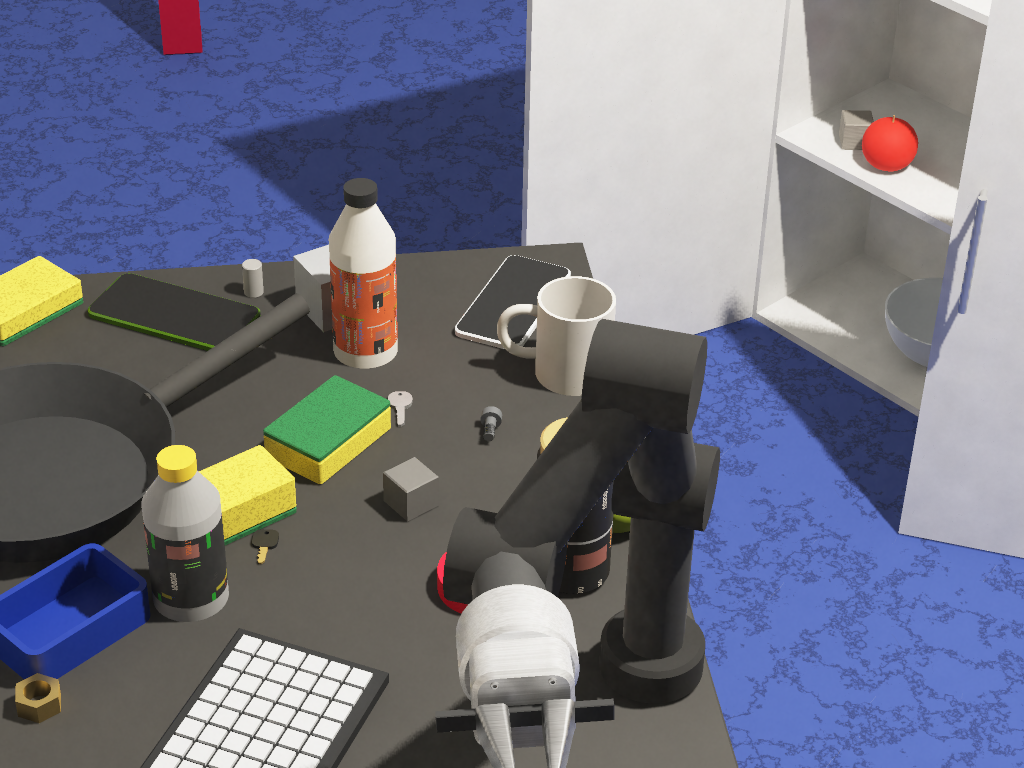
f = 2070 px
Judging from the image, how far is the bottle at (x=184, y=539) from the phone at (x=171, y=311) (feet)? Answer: 1.4
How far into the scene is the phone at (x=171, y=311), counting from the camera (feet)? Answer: 6.5
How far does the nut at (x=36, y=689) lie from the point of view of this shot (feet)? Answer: 5.2
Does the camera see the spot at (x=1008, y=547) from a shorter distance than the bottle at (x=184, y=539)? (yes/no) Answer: no
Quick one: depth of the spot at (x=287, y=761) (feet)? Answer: 5.0
